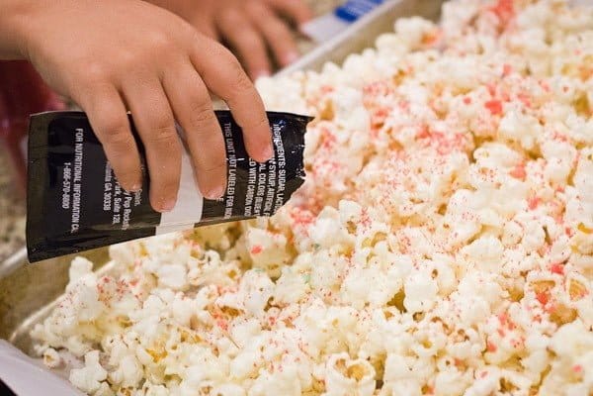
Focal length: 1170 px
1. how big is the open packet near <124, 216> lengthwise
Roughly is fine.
5 in
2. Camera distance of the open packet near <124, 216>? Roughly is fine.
20 in
